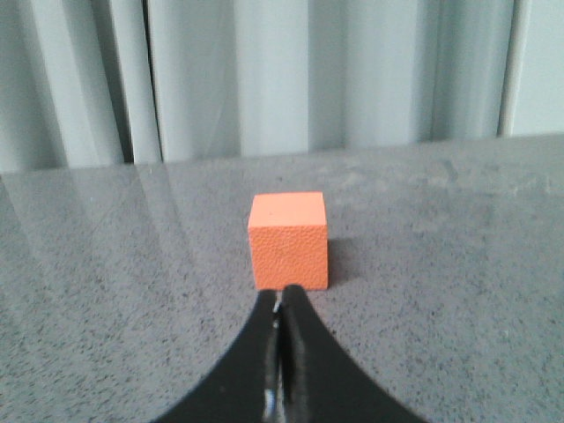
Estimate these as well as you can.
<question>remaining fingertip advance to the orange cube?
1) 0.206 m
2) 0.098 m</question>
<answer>1</answer>
